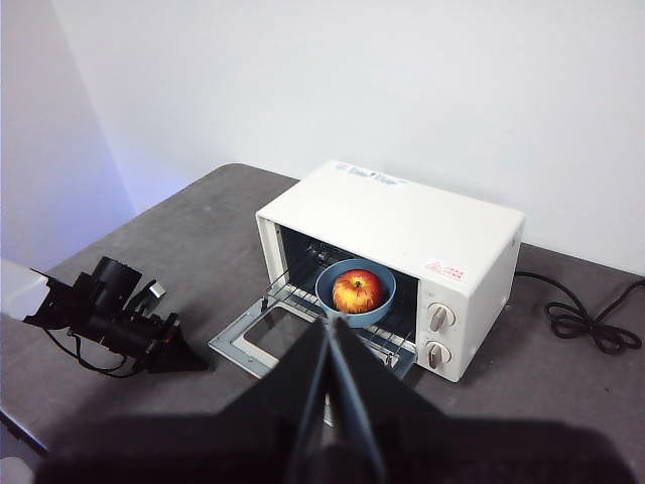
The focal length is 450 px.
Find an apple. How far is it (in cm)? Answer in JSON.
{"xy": [356, 290], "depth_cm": 64.6}
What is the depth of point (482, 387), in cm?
67.4
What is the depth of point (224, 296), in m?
0.868
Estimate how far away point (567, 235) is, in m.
0.875
